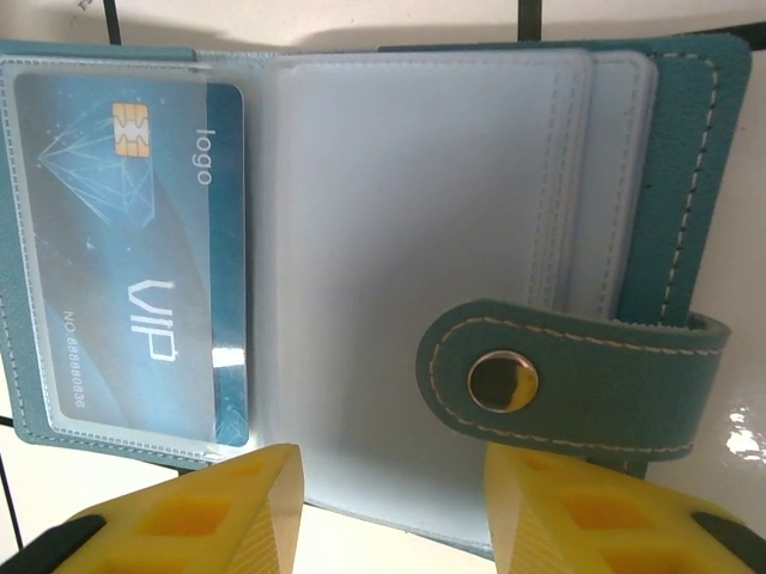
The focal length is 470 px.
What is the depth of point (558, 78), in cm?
7.3
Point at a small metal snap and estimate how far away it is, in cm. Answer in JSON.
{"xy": [504, 382], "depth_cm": 7.0}
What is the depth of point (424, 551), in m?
0.113
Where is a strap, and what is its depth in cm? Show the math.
Location: (605, 389)
Endpoints: (417, 371), (707, 391)
Size in pixels = √((707 - 417)² + (391 - 371)²) = 291 px
Real size ≈ 4.4 cm
Depth = focal length × real size / size in pixels = 470 × 4.4 / 291 = 7.1 cm
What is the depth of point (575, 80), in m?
0.072
